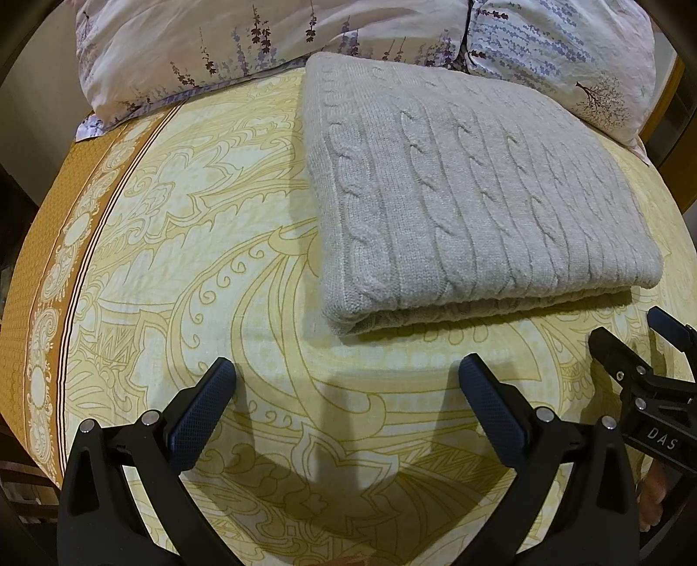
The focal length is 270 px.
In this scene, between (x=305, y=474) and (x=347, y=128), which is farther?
(x=347, y=128)

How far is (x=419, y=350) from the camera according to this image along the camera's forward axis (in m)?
0.112

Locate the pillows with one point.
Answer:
(260, 48)

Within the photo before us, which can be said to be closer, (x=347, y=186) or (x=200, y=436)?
(x=200, y=436)

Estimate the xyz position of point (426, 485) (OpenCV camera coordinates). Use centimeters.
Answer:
(3.4, 8.6, 8.7)

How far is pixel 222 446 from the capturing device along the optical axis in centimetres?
9.2

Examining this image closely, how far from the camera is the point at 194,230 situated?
134 mm

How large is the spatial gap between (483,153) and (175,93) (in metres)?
0.348

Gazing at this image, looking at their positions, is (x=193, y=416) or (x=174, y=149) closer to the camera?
(x=193, y=416)

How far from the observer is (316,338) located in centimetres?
11.2

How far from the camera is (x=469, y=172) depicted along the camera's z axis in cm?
10.3

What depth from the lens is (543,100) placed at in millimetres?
157

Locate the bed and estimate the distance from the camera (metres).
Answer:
(197, 261), 0.127 metres

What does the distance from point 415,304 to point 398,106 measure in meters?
0.101

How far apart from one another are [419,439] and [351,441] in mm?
28

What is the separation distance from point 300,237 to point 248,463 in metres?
0.109

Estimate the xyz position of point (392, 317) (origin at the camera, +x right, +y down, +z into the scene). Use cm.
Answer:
(1.8, 1.4, 10.7)

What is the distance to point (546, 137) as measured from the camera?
0.396 feet

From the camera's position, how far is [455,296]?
93mm
